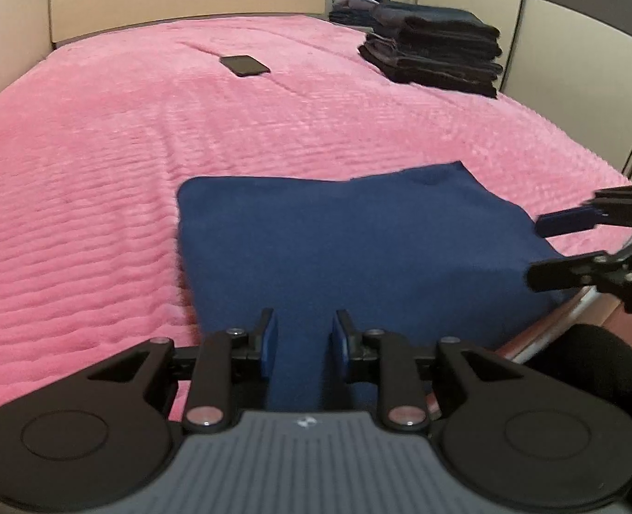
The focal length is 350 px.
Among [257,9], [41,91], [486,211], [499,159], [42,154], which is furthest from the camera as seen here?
[257,9]

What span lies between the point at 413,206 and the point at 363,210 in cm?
4.8

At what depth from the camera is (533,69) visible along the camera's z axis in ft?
4.225

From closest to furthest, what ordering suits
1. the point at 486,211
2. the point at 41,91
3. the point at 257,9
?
1. the point at 486,211
2. the point at 41,91
3. the point at 257,9

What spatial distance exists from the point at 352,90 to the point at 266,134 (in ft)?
0.860

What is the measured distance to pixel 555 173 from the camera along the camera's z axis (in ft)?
1.510

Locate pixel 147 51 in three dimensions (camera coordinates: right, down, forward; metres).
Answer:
(-0.464, -0.562, 0.749)

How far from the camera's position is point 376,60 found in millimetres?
752

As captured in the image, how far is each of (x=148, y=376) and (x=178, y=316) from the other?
0.518ft

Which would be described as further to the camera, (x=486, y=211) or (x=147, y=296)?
(x=486, y=211)

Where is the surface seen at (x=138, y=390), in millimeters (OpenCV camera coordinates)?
(-39, 30, 65)

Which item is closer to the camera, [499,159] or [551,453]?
[551,453]

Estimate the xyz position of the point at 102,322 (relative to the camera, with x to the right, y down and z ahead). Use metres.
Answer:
(-0.149, 0.048, 0.207)

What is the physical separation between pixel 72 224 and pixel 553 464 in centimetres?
36.3

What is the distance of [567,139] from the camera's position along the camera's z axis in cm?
60.9

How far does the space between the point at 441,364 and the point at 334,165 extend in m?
0.320

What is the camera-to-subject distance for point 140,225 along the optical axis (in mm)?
279

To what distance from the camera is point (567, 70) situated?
1113 mm

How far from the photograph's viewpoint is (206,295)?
7.14 inches

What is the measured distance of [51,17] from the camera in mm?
977

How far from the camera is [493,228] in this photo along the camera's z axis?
27.2 cm

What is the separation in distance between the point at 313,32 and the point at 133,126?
0.921 meters
